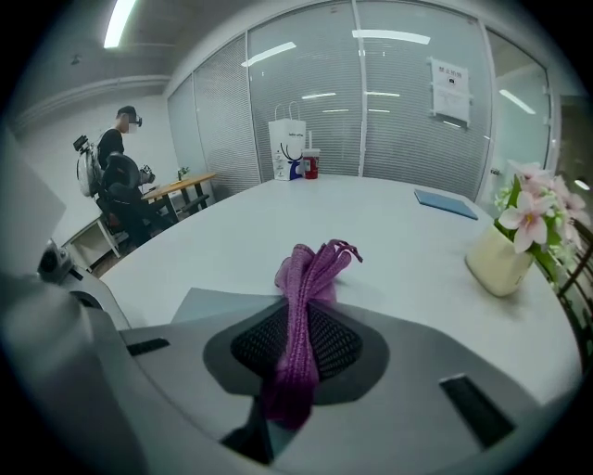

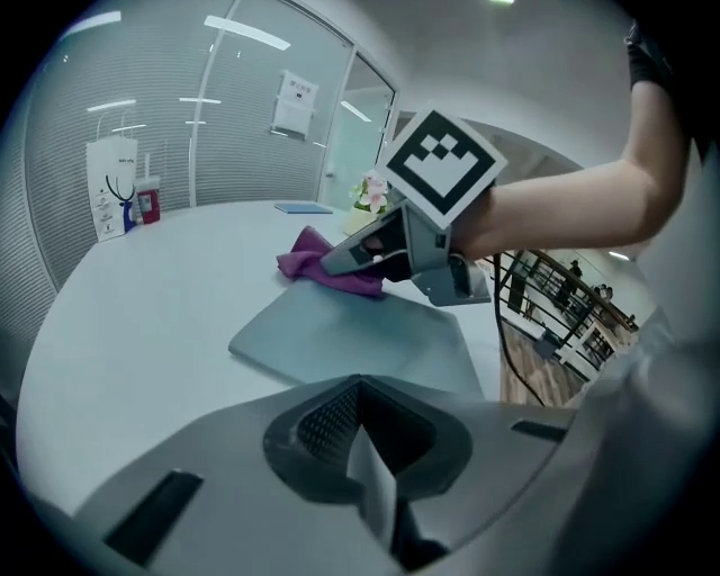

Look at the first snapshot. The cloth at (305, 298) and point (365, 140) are 1291 mm apart.
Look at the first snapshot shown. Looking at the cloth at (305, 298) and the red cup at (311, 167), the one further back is the red cup.
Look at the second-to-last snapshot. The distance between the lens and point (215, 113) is 1373 mm.
